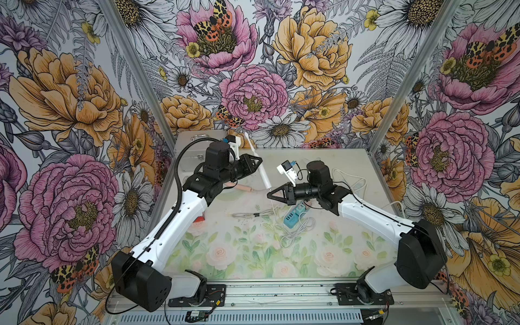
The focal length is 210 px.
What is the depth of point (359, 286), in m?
0.675
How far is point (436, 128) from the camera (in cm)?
80.8
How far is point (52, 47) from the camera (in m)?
0.545
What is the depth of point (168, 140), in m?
1.172
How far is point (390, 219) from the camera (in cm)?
49.4
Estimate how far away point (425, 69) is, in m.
0.860
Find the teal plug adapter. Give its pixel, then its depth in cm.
(300, 209), 90.0 cm
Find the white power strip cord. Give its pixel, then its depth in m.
(361, 178), 1.092 m
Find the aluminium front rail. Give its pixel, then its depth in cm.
(245, 298), 76.3 cm
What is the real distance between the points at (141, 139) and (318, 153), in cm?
94.2
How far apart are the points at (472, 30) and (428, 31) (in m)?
0.162
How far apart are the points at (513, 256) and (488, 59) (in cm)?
57.1
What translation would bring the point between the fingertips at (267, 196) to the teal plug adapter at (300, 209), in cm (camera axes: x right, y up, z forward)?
14.5, -7.9, 15.8
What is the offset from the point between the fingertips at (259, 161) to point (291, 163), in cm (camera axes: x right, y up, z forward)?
11.2, -1.0, -3.8
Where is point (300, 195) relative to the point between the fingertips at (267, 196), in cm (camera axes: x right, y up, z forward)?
11.1, 1.1, -5.3
